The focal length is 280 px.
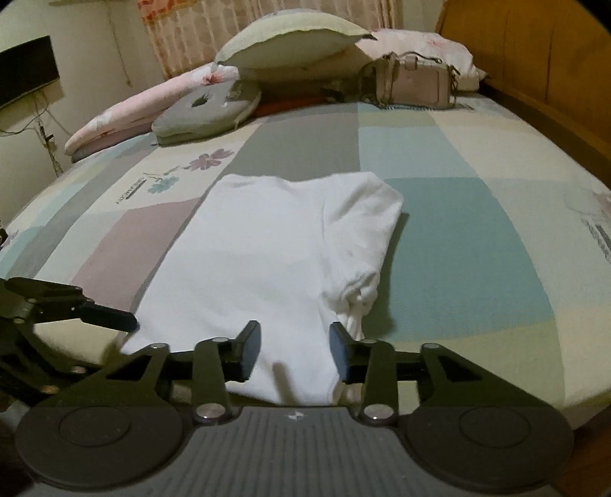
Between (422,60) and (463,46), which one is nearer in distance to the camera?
(422,60)

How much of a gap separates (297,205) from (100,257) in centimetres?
31.1

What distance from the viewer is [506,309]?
186mm

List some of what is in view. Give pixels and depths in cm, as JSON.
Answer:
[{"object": "patchwork bedspread", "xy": [458, 237], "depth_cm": 25.7}]

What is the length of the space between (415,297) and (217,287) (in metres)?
0.17

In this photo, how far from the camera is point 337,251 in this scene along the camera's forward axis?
23.7 cm

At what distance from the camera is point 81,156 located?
1.12m

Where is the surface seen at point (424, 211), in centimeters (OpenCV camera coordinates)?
(14.6, -5.5, 29.6)

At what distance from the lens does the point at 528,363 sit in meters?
0.15

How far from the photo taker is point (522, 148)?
1.282ft

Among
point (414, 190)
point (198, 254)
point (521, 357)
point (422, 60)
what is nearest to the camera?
point (521, 357)

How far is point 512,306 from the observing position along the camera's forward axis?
0.610ft

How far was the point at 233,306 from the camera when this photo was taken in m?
0.23

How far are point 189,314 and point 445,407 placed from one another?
21.9 centimetres

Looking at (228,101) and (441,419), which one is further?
(228,101)

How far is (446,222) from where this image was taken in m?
0.28

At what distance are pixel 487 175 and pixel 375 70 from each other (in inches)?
19.63

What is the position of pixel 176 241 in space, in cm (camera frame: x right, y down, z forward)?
(-14.0, -2.2, 31.2)
